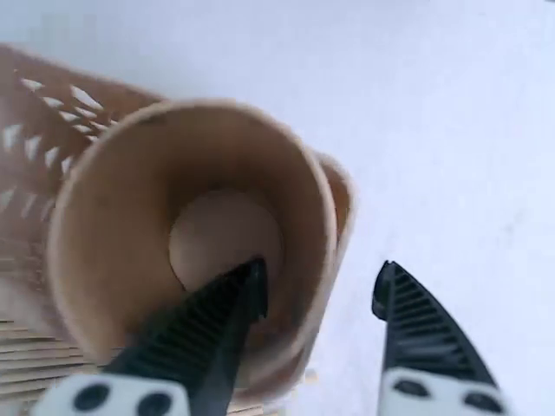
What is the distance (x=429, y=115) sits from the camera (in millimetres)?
292

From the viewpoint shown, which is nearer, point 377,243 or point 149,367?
point 149,367

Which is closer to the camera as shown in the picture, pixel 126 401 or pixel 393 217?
pixel 126 401

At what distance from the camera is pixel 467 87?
0.971ft

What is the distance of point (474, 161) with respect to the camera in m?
0.29

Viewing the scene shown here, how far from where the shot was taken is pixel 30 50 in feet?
0.92

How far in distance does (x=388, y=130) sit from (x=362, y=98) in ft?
0.10

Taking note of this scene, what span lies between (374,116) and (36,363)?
287mm

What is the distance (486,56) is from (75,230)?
309 millimetres

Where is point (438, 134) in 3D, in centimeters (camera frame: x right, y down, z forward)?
(11.3, -5.5, 29.1)

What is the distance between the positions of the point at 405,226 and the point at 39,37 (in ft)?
0.98

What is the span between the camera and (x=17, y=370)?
0.26 metres

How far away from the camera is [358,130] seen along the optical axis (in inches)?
11.33

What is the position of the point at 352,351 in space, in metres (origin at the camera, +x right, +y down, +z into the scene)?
(0.046, 0.099, 0.271)

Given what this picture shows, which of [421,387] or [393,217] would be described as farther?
[393,217]

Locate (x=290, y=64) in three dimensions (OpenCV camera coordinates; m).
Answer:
(0.003, -0.107, 0.291)

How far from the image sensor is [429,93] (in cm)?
29.4

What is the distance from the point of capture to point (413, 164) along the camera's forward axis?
11.32 inches

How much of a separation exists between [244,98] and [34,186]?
0.486 ft

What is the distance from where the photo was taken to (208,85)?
0.936ft

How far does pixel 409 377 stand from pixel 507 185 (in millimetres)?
258
